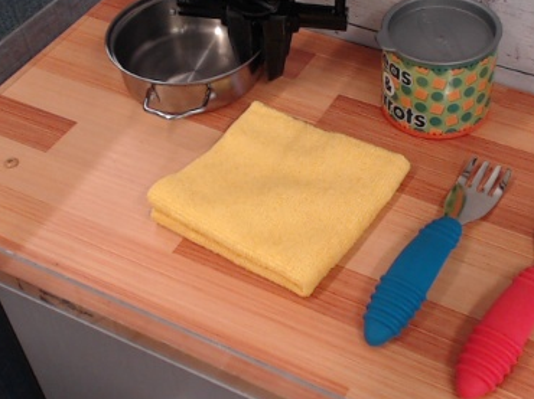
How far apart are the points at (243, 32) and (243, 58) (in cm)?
2.1
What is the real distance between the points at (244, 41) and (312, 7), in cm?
4.5
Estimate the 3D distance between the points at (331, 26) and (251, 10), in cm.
4.7
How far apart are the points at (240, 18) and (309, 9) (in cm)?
4.1
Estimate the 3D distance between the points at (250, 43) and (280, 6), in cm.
3.2
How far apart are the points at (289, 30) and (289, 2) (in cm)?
1.6
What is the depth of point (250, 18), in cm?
51.0
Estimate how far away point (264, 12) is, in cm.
51.1
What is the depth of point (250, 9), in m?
0.511
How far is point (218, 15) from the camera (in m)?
0.518
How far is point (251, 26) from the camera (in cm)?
52.1
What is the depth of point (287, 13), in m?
0.502
